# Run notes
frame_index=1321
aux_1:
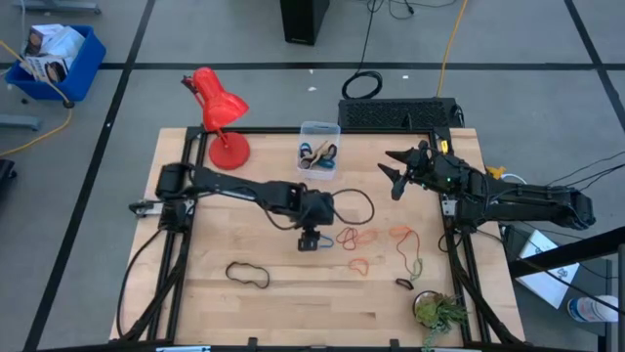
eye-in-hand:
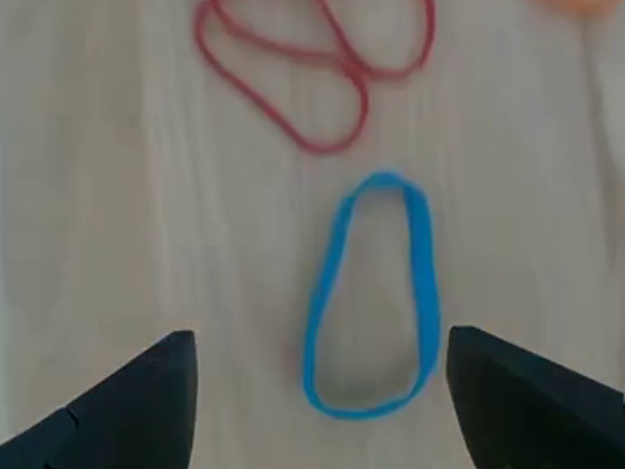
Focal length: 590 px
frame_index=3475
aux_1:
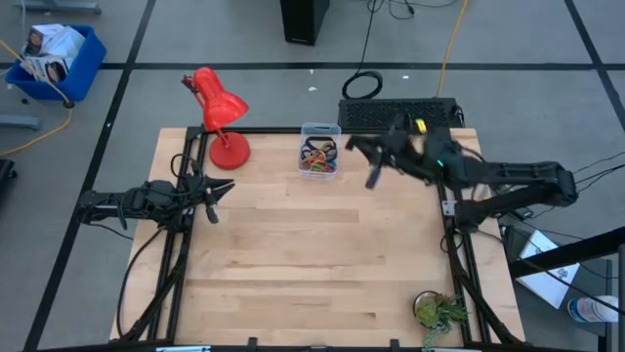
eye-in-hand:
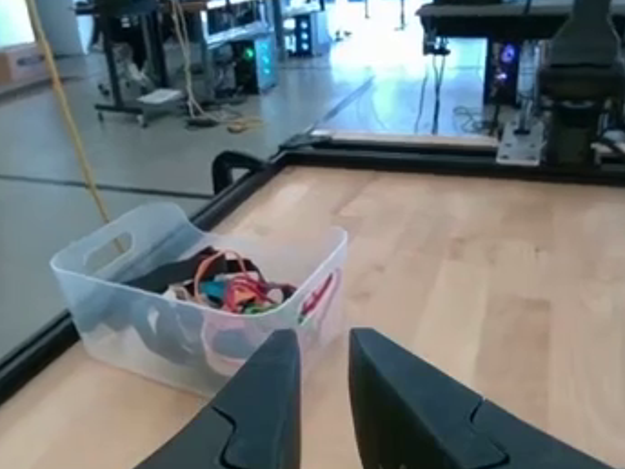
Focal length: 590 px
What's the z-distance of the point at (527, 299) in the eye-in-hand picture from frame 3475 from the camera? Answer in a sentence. Along the camera's viewing axis, the point at (527, 299) in the eye-in-hand picture from frame 3475 is 19.4 inches out.
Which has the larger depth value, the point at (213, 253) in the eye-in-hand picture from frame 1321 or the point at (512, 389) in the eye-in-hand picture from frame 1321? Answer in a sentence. Of the point at (213, 253) in the eye-in-hand picture from frame 1321 and the point at (512, 389) in the eye-in-hand picture from frame 1321, the one with the larger depth is the point at (213, 253) in the eye-in-hand picture from frame 1321.
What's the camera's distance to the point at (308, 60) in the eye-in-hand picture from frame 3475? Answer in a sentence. Measured from the camera, the point at (308, 60) in the eye-in-hand picture from frame 3475 is 213.4 inches away.
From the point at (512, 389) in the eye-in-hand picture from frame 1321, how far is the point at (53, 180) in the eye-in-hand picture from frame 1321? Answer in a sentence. The point at (512, 389) in the eye-in-hand picture from frame 1321 and the point at (53, 180) in the eye-in-hand picture from frame 1321 sit about 5.7 inches from each other.
